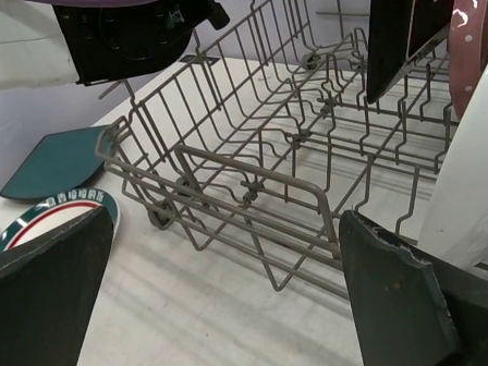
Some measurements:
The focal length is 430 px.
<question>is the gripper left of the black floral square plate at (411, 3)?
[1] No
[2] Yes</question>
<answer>2</answer>
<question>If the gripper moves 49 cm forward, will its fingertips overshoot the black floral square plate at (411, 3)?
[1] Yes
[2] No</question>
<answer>1</answer>
